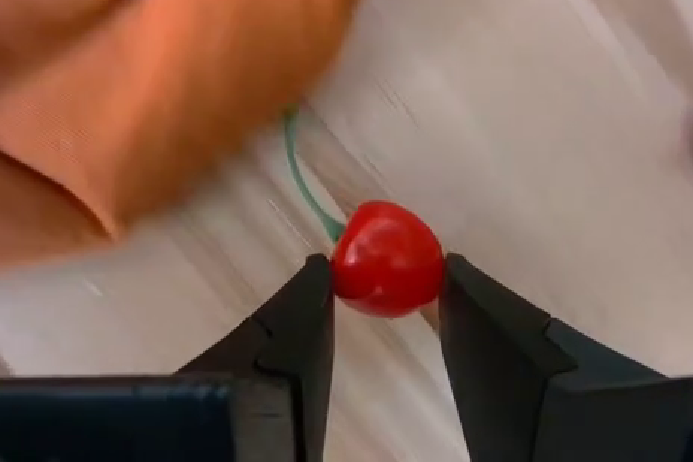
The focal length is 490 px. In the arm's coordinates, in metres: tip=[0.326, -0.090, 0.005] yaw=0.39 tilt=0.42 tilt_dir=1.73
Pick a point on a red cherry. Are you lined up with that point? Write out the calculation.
Red cherry: at (389, 259)
Spot straight below the gripper: (394, 281)
Error right in the picture ≈ -0.004 m
Error up in the picture ≈ 0.006 m
Picture right, in the arm's axes = (cos(yaw), sin(yaw)) = (cos(0.39), sin(0.39)) = (0.925, 0.380)
Picture up, in the arm's axes = (-sin(yaw), cos(yaw)) = (-0.380, 0.925)
Move = error right × picture right + error up × picture up = -0.004 × (0.925, 0.380) + 0.006 × (-0.380, 0.925) = (-0.006, 0.004) m
Goal = tip + move = (0.326, -0.090) + (-0.006, 0.004) = (0.320, -0.086) m
Distance to move = √((-0.006)² + 0.004²) = 0.007 m
Lined up (within 0.02 m)? 0.007 < 0.02, so yes
